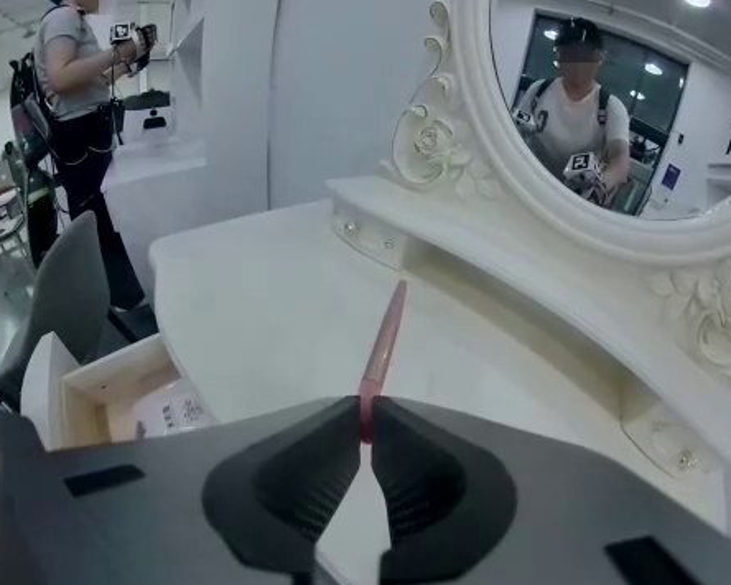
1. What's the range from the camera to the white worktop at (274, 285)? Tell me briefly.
About 32.2 centimetres.
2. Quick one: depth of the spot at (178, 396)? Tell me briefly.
Looks like 30.2 centimetres.
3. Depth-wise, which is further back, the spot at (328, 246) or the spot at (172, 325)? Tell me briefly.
I'd go with the spot at (328, 246).
